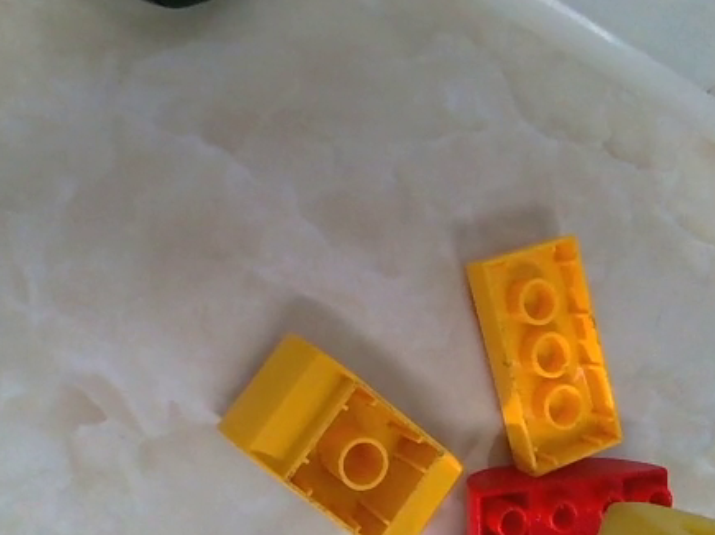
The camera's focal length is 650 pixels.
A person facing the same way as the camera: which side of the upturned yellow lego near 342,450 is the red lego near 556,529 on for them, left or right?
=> right
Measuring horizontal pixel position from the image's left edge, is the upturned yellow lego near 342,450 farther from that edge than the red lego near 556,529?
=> no
